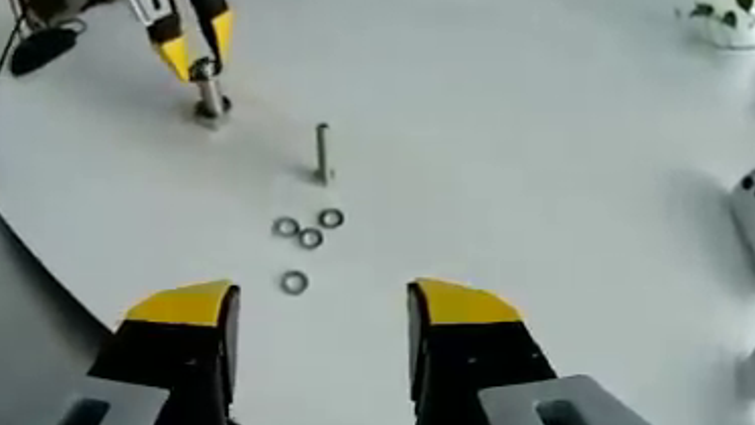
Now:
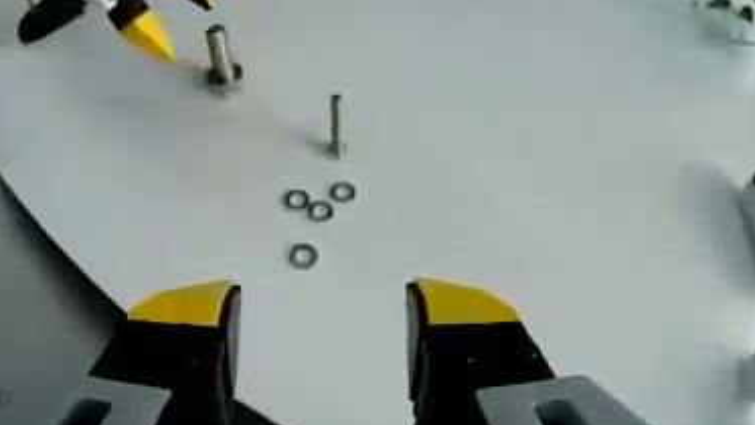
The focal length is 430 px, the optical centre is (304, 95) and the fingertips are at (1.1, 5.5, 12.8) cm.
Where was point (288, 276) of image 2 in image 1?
[280, 301]
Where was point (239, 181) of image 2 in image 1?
[228, 210]
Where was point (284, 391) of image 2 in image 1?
[281, 411]
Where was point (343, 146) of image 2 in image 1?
[330, 173]
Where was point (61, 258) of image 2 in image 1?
[57, 288]
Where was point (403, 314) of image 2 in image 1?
[404, 316]
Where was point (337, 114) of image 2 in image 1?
[323, 142]
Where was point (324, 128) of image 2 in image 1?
[312, 156]
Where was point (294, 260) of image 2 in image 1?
[285, 286]
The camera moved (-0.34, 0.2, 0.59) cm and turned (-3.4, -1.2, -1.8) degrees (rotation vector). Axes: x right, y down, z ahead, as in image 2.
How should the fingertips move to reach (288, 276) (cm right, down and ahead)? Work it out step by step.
Match in image 1: (280, 301)
Lens distortion: too large to triangulate
Estimated depth ≈ 26.2 cm
Right of the camera ≈ -1.1 cm
Down from the camera ≈ 11.8 cm
From the fingertips = (right, down, depth) - fingertips = (-1.1, 11.8, 26.2) - (1.1, 5.5, 12.8) = (-2.2, 6.3, 13.4) cm
Between the fingers? no
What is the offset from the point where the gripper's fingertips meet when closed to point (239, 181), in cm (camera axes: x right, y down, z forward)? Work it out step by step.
Match in image 1: (228, 210)
Lens distortion: small
Corrected for the turn = (228, 210) rotated by (3.4, 1.2, 1.8) degrees = (235, 180)
Parallax in x = 235 - 239 = -4 px, too small to triangulate
Estimated depth ≈ 32.3 cm
Right of the camera ≈ -5.0 cm
Down from the camera ≈ 6.6 cm
From the fingertips = (right, down, depth) - fingertips = (-5.0, 6.6, 32.3) - (1.1, 5.5, 12.8) = (-6.1, 1.1, 19.5) cm
Between the fingers? no
